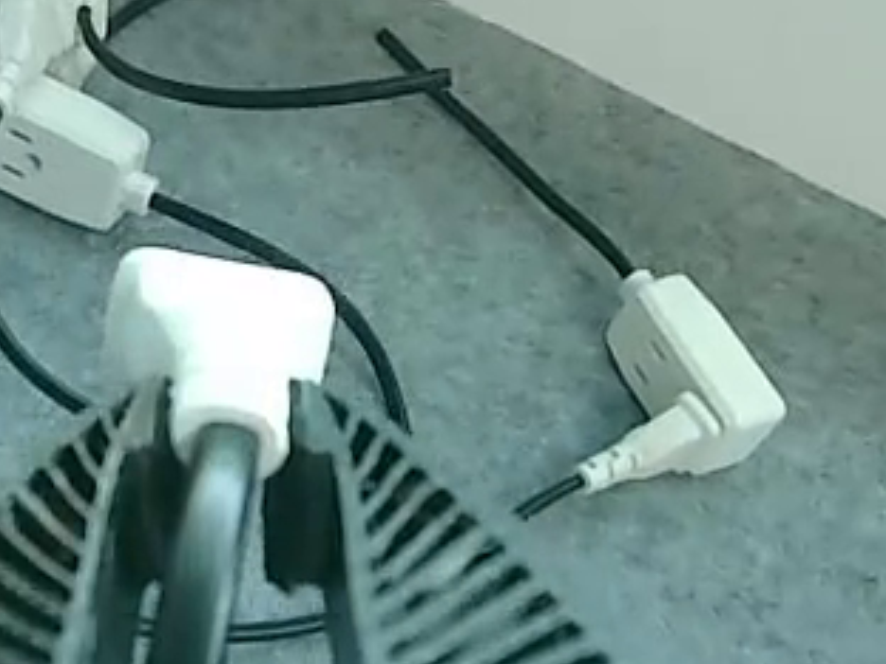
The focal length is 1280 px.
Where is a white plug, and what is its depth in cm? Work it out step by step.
Position in the image: (708, 398)
Opposite edges: (629, 381), (785, 411)
Apparent size = sqrt((785 - 629)**2 + (411 - 381)**2) = 159 px
Actual size ~ 4.2 cm
Distance from the camera = focal length * actual size / apparent size = 1280 * 4.2 / 159 = 33.8 cm
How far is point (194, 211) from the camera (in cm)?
33.5
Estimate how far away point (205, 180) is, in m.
0.372
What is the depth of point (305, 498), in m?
0.113
